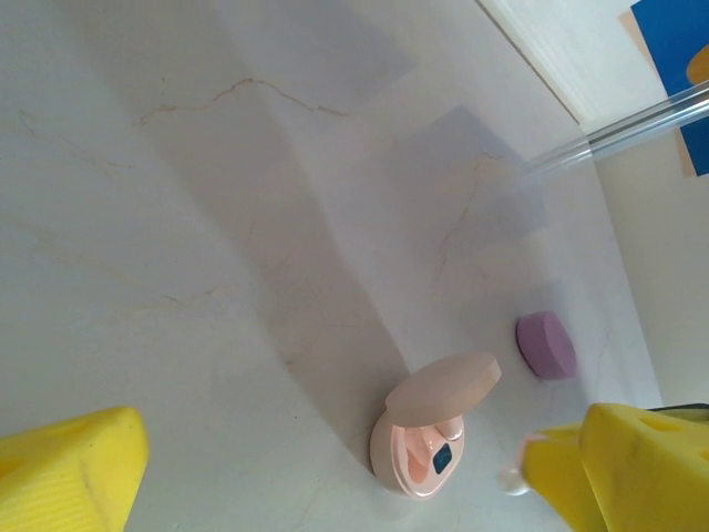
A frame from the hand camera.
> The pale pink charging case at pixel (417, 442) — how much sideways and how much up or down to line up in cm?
You point straight at the pale pink charging case at pixel (417, 442) after moving 2.5 cm right and 7.8 cm down.
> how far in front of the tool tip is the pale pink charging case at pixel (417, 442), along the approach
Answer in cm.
The pale pink charging case at pixel (417, 442) lies ahead of the gripper tips, along the gripper axis, by 6.7 cm.
